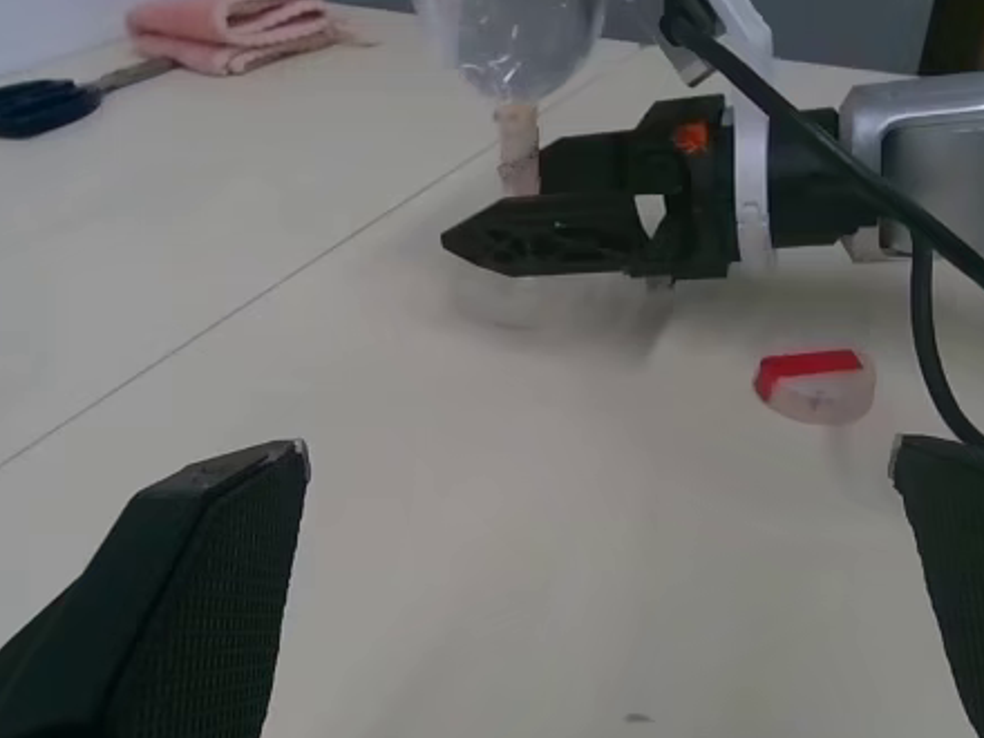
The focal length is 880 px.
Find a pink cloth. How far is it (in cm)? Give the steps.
Pixel: (229, 27)
Opposite edges: (138, 51), (325, 4)
Apparent size = sqrt((325 - 138)^2 + (51 - 4)^2) = 193 px
Real size ≈ 14.9 cm
Depth = focal length * real size / apparent size = 880 * 14.9 / 193 = 67.9 cm
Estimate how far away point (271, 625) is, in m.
0.089
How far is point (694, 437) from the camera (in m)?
0.288
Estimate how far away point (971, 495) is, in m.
0.086
